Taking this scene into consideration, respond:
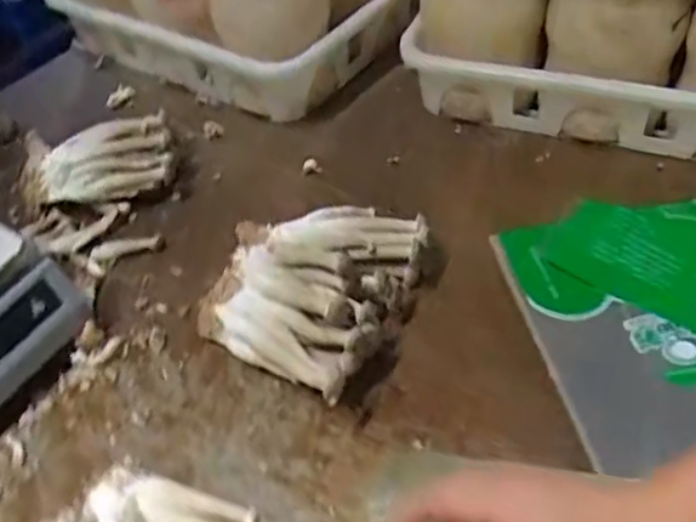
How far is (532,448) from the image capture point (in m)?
0.545

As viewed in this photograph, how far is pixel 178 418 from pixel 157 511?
5.19 inches

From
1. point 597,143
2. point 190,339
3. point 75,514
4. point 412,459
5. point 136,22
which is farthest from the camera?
point 136,22

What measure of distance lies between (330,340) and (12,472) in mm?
275

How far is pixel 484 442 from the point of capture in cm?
54.3

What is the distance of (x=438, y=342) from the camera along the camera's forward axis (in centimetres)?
62.5

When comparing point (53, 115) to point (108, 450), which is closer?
point (108, 450)

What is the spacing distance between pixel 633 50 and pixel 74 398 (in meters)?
0.623

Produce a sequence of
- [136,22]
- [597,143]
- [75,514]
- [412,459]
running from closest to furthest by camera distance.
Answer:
[75,514] → [412,459] → [597,143] → [136,22]

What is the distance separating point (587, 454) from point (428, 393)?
0.130m

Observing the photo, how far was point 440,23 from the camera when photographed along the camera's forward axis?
2.511ft

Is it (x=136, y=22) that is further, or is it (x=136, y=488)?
(x=136, y=22)

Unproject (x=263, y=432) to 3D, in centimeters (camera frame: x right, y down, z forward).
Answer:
(-6.8, 13.8, 57.7)

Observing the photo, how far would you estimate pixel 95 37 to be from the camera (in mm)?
970

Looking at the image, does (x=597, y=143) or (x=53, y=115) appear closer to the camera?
(x=597, y=143)

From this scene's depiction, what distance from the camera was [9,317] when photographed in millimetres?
588

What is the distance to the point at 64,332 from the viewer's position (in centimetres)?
62.3

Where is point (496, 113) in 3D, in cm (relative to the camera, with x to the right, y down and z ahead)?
(16.7, -16.6, 80.7)

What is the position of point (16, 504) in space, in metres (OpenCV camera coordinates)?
(-0.256, 0.188, 0.554)

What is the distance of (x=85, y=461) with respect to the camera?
576 millimetres

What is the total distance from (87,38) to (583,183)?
2.237ft

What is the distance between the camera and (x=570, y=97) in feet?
2.484

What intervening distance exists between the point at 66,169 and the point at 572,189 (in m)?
0.560
